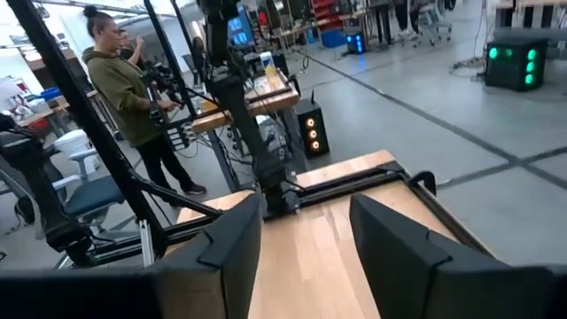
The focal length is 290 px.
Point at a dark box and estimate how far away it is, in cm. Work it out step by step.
Location: (513, 54)
Endpoints: (515, 90), (517, 38)
Apparent span = sqrt((517 - 515)^2 + (90 - 38)^2) = 52 px
Physical span: about 50.3 cm
Depth = focal length * physical span / apparent span = 290 * 50.3 / 52 = 280.5 cm
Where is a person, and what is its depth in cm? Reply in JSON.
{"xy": [124, 84], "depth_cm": 195.3}
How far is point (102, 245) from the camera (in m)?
0.875
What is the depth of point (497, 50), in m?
2.998
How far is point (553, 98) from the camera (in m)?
2.613
